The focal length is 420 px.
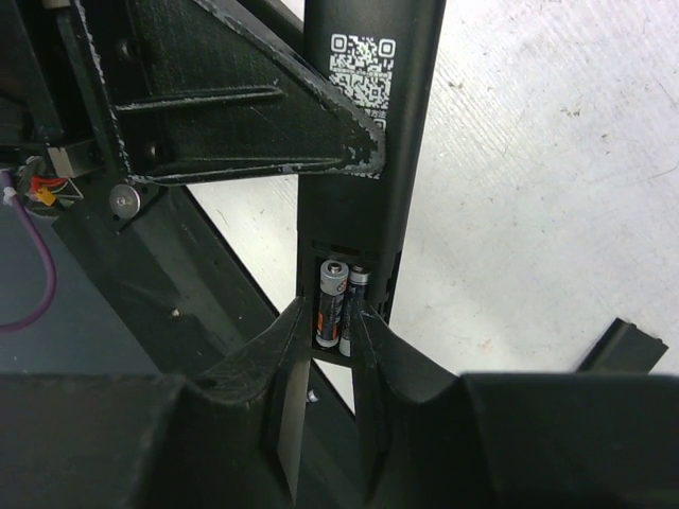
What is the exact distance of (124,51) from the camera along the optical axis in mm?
118

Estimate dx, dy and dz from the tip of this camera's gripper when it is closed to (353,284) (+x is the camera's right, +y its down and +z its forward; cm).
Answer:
(0.9, -0.7, 0.6)

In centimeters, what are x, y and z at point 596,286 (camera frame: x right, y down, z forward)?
(18.6, 2.4, 29.7)

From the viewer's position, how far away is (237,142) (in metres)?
0.131

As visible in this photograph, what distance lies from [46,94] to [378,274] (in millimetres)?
116

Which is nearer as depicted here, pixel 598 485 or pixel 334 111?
pixel 598 485

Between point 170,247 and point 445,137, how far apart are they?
24.7 cm

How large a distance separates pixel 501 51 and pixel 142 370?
408 mm

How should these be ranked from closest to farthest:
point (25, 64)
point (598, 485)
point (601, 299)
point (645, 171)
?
1. point (598, 485)
2. point (25, 64)
3. point (645, 171)
4. point (601, 299)

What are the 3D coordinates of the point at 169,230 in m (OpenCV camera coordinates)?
(-0.147, -0.020, 0.364)

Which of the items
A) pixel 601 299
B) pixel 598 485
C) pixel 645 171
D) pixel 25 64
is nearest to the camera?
pixel 598 485

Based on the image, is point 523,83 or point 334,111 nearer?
point 334,111

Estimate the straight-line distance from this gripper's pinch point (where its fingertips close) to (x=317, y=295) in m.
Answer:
0.017

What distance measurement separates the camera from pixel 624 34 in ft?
0.864

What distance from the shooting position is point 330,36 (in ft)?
0.381

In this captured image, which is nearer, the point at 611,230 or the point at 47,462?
the point at 47,462

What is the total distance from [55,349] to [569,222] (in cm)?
48.4

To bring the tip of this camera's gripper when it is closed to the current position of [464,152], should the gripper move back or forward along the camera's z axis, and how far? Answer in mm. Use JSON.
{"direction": "forward", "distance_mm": 149}

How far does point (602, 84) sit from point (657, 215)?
0.315ft

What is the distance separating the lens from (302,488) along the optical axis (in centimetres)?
38.6

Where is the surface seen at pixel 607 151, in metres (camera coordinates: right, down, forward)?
(0.182, -0.069, 0.278)

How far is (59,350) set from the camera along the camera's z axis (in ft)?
1.376

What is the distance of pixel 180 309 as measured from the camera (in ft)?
1.237

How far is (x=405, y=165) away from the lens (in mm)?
131

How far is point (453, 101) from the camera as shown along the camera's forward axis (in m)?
0.293

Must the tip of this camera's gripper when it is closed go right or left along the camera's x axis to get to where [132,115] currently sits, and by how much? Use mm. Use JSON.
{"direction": "left", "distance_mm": 59}

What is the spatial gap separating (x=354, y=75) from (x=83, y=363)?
427mm
